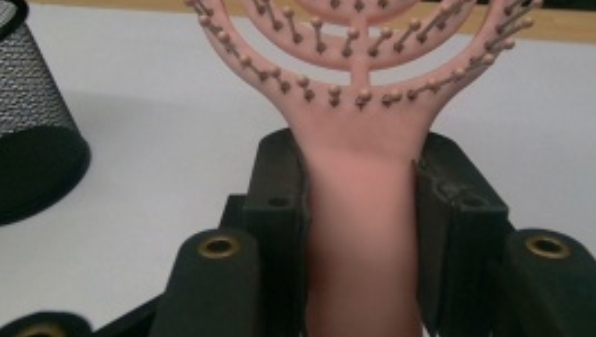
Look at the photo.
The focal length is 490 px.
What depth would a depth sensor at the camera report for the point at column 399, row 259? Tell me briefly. 85 mm from the camera.
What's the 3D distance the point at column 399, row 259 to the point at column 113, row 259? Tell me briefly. About 196 mm, straight-line.
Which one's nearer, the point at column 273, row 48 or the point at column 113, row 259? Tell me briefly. It looks like the point at column 113, row 259 is nearer.
